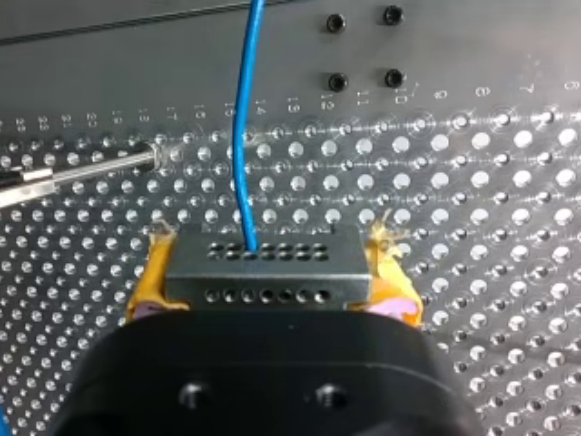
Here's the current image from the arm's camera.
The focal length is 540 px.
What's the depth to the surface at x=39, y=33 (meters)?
0.354m or so.
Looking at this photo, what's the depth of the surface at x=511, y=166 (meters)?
Looks like 0.287m.
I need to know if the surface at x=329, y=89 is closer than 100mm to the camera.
no
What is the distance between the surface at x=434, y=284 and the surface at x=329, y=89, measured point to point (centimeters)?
Looks like 12.5cm.
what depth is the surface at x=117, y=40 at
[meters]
Depth: 0.337m.
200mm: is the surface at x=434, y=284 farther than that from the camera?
yes
